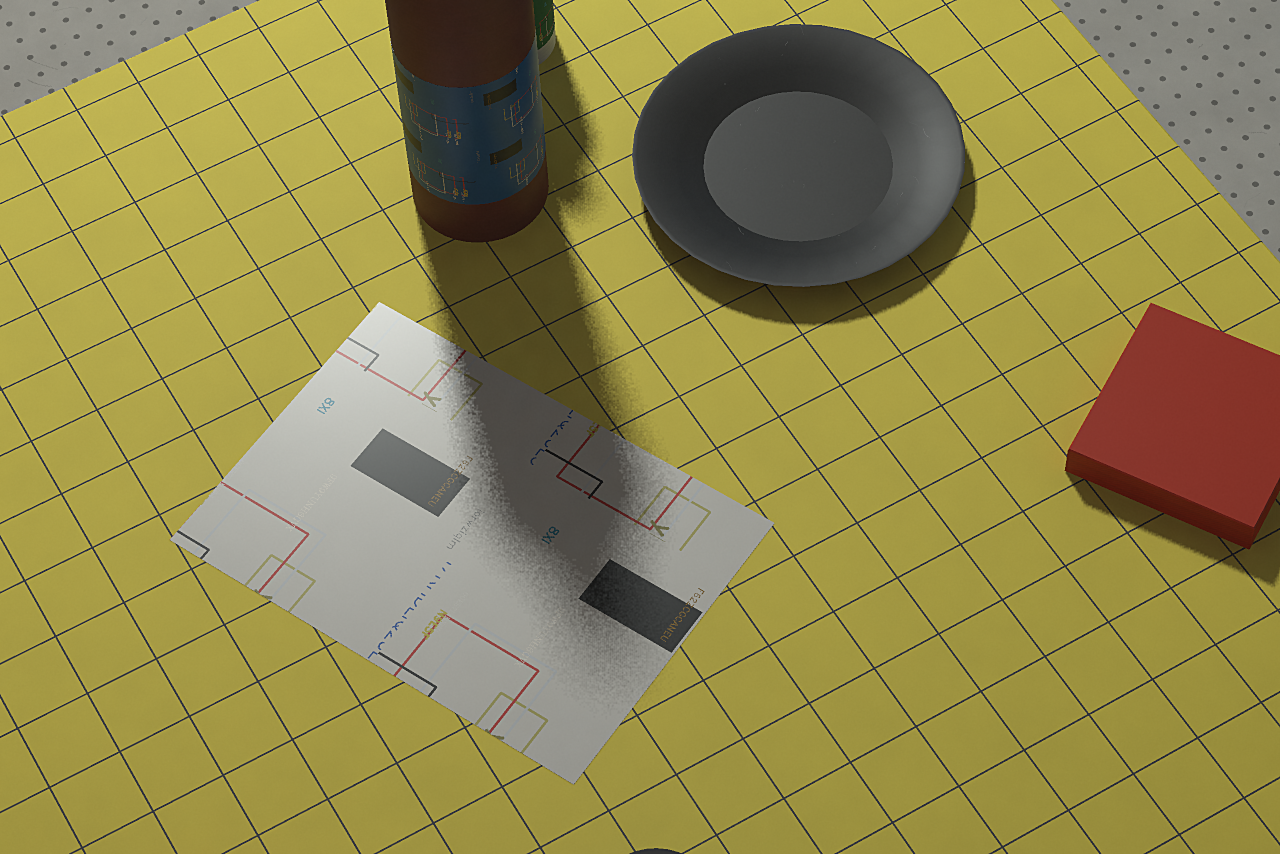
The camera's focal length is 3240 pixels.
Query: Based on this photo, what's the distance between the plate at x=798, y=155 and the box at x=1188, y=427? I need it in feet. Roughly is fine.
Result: Roughly 1 foot.
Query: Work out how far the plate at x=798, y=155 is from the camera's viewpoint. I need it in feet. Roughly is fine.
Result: Around 7 feet.
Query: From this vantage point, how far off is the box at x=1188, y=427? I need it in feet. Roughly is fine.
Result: Estimated at 6 feet.
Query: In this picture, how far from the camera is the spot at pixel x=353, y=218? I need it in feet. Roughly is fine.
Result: About 7 feet from the camera.
